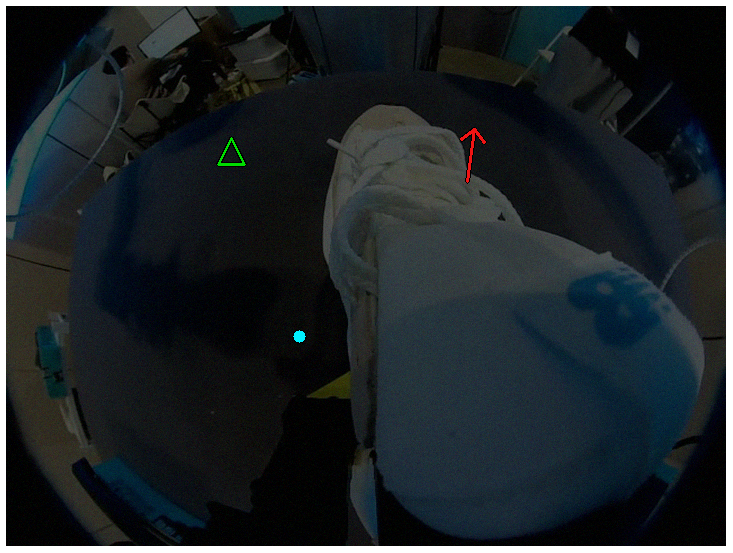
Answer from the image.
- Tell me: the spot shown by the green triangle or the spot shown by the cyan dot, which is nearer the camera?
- the spot shown by the cyan dot
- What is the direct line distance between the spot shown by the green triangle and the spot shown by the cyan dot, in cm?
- 22.1 centimetres
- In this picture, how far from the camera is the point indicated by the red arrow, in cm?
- 19.0 centimetres
